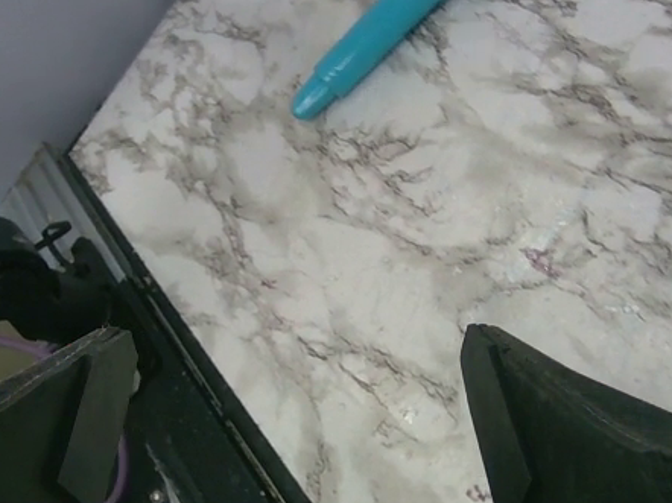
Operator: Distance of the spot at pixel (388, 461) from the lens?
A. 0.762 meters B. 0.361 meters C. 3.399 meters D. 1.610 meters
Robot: B. 0.361 meters
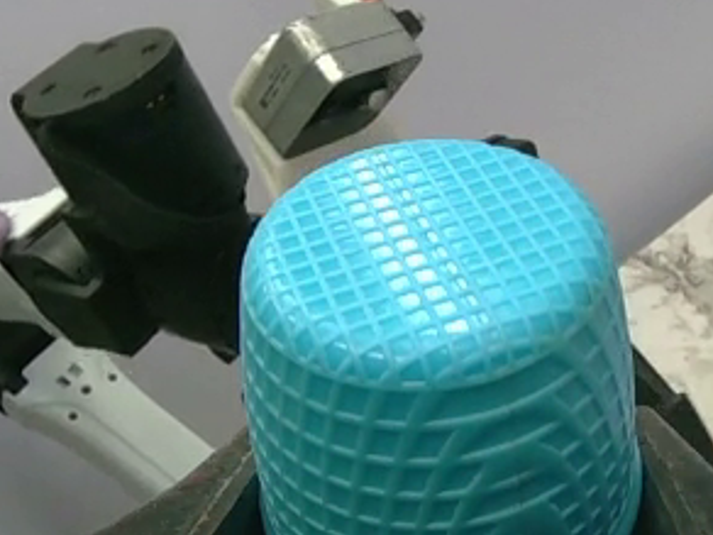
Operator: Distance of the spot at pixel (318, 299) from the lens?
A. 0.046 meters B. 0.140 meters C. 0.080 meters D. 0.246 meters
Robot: C. 0.080 meters
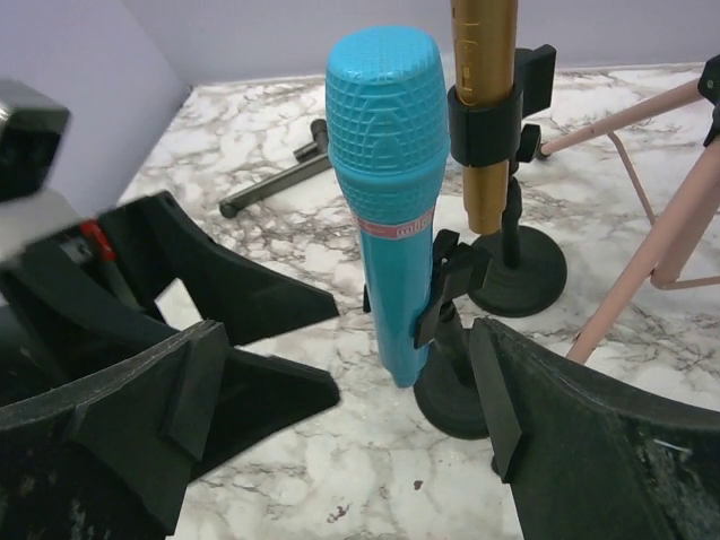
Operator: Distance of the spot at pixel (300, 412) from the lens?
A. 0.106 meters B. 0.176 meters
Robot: B. 0.176 meters
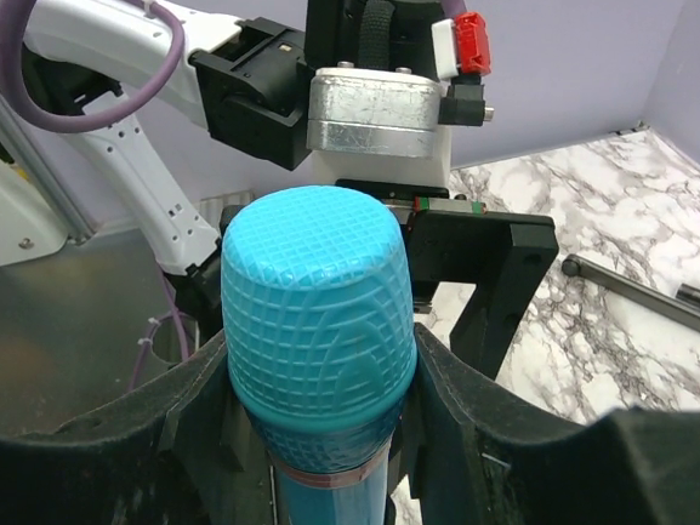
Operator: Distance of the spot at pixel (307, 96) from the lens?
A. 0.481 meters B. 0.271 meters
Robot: B. 0.271 meters
